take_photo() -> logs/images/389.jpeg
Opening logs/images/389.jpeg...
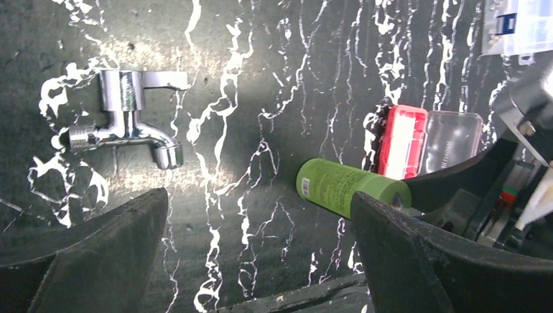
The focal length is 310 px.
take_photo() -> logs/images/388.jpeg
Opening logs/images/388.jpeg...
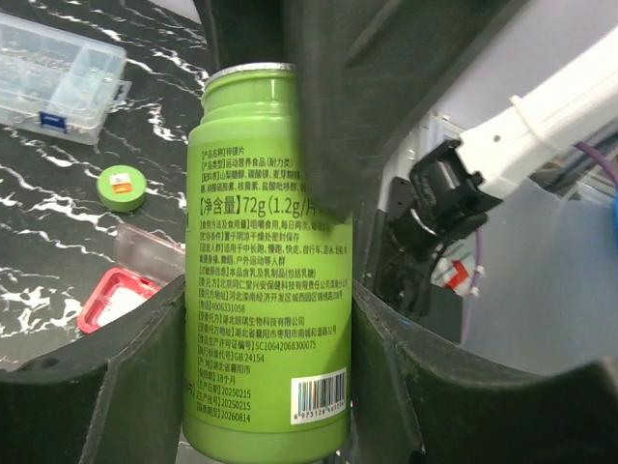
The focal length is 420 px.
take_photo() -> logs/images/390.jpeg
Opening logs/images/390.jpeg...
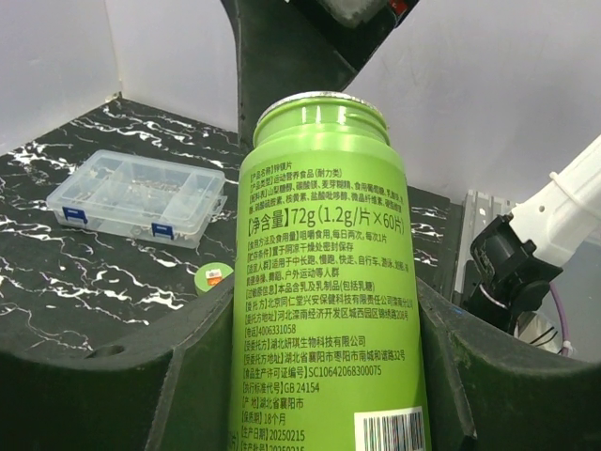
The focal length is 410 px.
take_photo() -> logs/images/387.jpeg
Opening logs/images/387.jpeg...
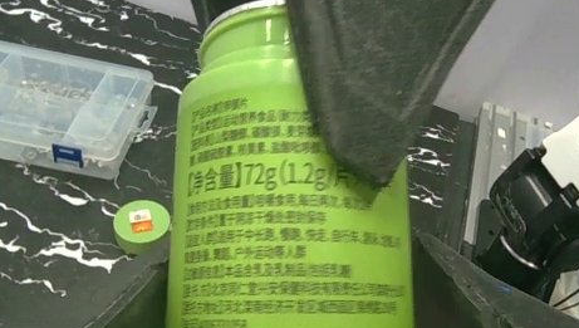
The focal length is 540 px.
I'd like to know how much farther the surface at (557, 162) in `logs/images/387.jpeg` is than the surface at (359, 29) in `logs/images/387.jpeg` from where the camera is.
31.9cm, approximately.
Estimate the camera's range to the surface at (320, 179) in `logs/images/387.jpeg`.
9.5cm from the camera.
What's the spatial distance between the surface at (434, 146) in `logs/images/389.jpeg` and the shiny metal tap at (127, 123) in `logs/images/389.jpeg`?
I get 41.9cm.
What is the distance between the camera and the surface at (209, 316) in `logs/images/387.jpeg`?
About 9.4cm from the camera.
